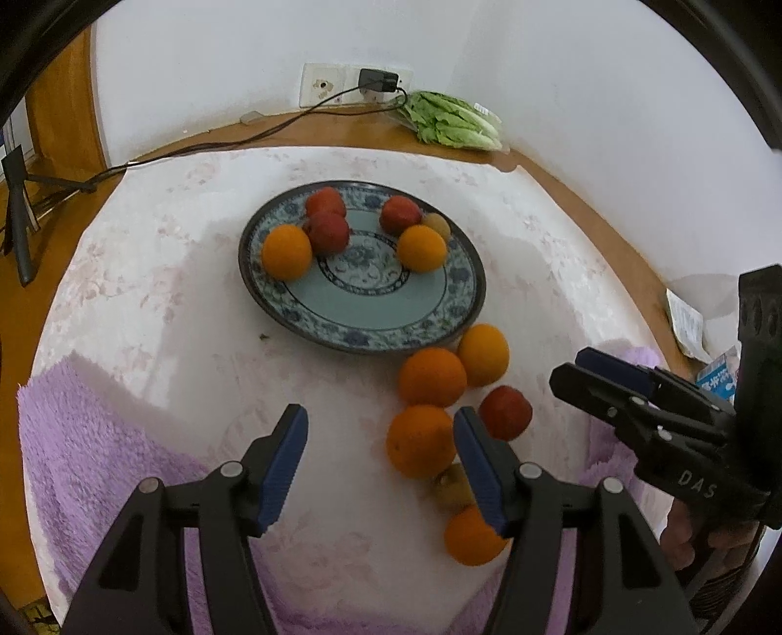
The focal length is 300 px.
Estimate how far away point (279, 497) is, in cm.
7.8
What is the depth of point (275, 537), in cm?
11.1
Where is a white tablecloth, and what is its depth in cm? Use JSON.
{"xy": [147, 303], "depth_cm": 15.7}
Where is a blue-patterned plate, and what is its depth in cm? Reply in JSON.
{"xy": [362, 337], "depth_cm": 17.2}
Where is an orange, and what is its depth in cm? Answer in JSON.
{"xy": [286, 252], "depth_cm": 16.5}
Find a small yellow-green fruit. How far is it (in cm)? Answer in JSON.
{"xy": [436, 223], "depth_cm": 21.9}
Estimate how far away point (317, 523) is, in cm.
12.0
